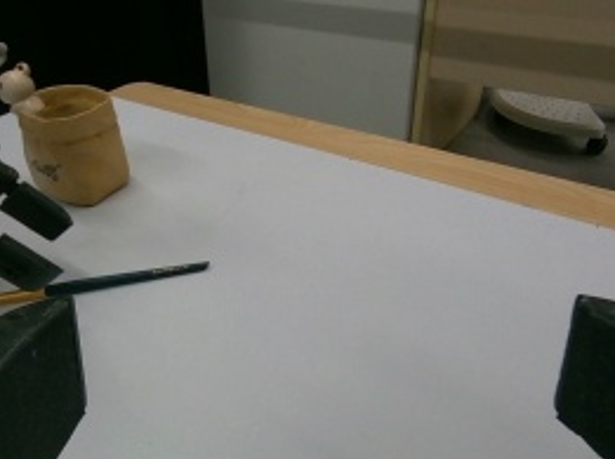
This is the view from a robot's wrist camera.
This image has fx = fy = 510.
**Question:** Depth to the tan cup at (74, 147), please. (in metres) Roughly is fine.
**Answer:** From the lens, the tan cup at (74, 147) is about 0.39m away.

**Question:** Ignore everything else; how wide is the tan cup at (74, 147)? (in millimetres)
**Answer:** The tan cup at (74, 147) has a width of 74mm.

